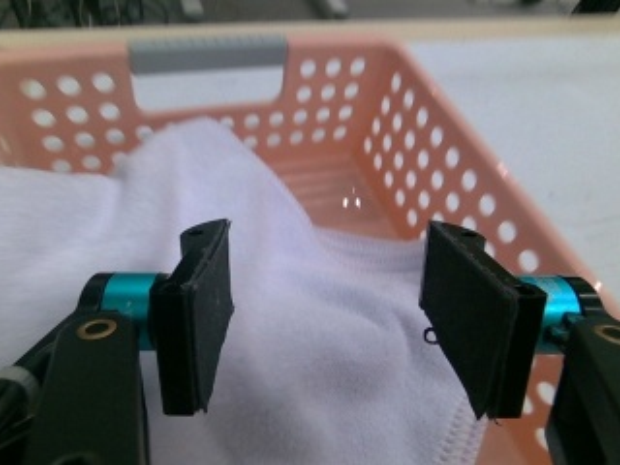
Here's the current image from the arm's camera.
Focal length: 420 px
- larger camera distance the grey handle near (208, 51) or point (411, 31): point (411, 31)
